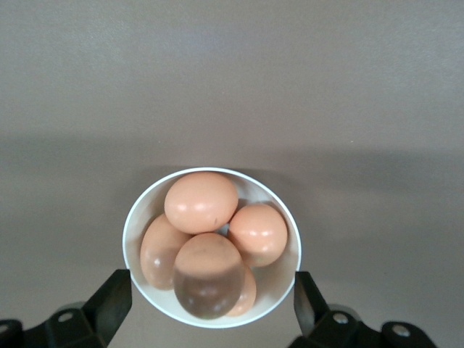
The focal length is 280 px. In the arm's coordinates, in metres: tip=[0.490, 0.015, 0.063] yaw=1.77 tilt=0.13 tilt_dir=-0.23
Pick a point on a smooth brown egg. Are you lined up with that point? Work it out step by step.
Smooth brown egg: at (208, 264)
Where the gripper would land: (215, 277)
Error right in the picture ≈ -0.004 m
Error up in the picture ≈ 0.008 m
Picture right, in the arm's axes = (cos(yaw), sin(yaw)) = (cos(1.77), sin(1.77)) = (-0.198, 0.980)
Picture up, in the arm's axes = (-sin(yaw), cos(yaw)) = (-0.980, -0.198)
Move = error right × picture right + error up × picture up = -0.004 × (-0.198, 0.980) + 0.008 × (-0.980, -0.198) = (-0.007, -0.006) m
Target = tip + move = (0.490, 0.015) + (-0.007, -0.006) = (0.483, 0.009) m
Distance to move = √((-0.007)² + (-0.006)²) = 0.009 m
Lined up (within 0.02 m)? 0.009 < 0.02, so yes
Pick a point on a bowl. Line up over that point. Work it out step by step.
Bowl: at (276, 277)
Where the gripper would land: (215, 277)
Error right in the picture ≈ 0.039 m
Error up in the picture ≈ -0.023 m
Picture right, in the arm's axes = (cos(yaw), sin(yaw)) = (cos(1.77), sin(1.77)) = (-0.198, 0.980)
Picture up, in the arm's axes = (-sin(yaw), cos(yaw)) = (-0.980, -0.198)
Move = error right × picture right + error up × picture up = 0.039 × (-0.198, 0.980) + (-0.023) × (-0.980, -0.198) = (0.015, 0.043) m
Target = tip + move = (0.490, 0.015) + (0.015, 0.043) = (0.505, 0.058) m
Distance to move = √(0.015² + 0.043²) = 0.046 m
Lined up before the move (within 0.02 m)? 0.046 ≥ 0.02, so no
